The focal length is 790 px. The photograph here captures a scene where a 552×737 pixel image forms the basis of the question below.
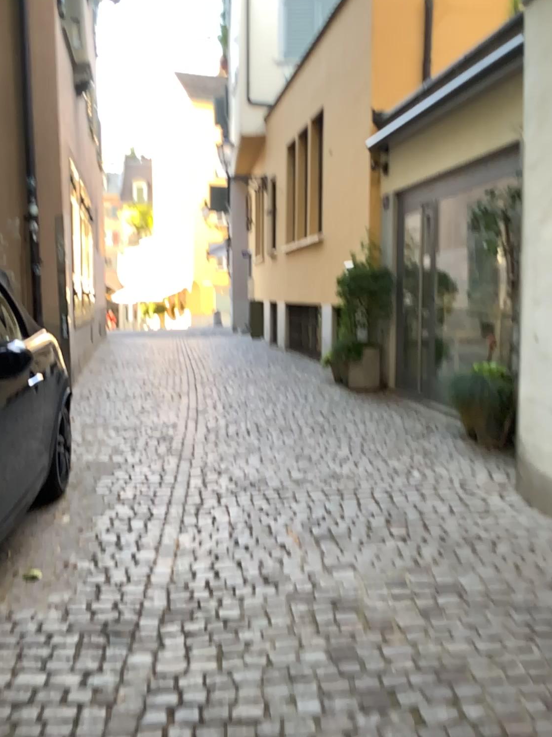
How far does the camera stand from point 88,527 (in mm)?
4223

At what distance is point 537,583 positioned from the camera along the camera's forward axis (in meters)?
3.33

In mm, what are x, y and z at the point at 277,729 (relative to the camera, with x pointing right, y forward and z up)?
(5, 2317, -1051)

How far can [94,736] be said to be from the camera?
7.55 feet

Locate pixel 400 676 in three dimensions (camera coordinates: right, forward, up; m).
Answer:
(0.41, 2.58, -1.00)

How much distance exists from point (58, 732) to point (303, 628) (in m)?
0.99

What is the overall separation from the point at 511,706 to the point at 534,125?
3.12 meters

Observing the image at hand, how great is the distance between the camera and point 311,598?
128 inches

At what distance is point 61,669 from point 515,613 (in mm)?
1686

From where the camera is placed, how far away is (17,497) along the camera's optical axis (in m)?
3.82

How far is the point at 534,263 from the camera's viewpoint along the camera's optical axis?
172 inches

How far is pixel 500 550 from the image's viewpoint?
12.3 feet

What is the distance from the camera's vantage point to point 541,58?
13.6 ft

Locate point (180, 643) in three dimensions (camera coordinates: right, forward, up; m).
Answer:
(-0.35, 2.90, -1.00)

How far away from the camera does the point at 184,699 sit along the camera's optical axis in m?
2.51
